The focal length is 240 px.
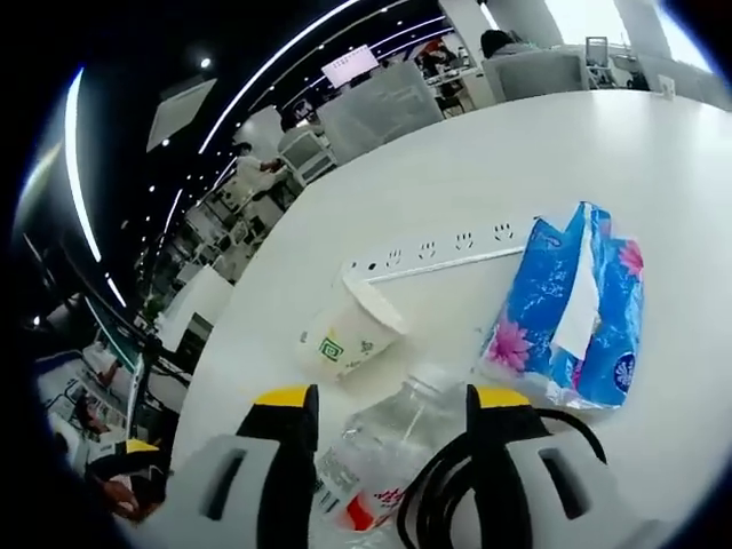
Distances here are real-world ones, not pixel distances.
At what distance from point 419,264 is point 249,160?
142.48 inches

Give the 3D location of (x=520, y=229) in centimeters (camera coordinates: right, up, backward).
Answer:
(13.9, 5.2, -22.1)

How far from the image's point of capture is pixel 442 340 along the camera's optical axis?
0.193 m

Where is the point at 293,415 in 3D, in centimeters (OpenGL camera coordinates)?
(-3.2, -4.7, -7.0)

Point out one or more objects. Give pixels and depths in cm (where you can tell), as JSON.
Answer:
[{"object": "power strip", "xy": [440, 255], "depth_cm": 25.9}, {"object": "bottle", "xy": [382, 440]}, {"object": "cup", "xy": [342, 331], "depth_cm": 17.6}, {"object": "cable", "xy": [458, 492]}, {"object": "blue floral tissue pack", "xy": [579, 307], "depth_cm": 9.4}]

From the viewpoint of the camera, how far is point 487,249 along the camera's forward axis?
229 mm

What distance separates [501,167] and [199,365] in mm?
766

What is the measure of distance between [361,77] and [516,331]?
3.641m

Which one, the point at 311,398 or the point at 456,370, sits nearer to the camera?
the point at 311,398

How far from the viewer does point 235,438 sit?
5.2cm

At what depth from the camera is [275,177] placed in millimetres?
3046

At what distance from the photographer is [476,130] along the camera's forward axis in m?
0.462

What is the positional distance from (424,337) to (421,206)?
8.52 inches

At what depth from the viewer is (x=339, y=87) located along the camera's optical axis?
2507mm

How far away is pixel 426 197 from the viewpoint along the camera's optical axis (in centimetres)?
36.0

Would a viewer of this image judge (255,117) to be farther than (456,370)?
Yes

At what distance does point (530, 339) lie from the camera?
128 mm
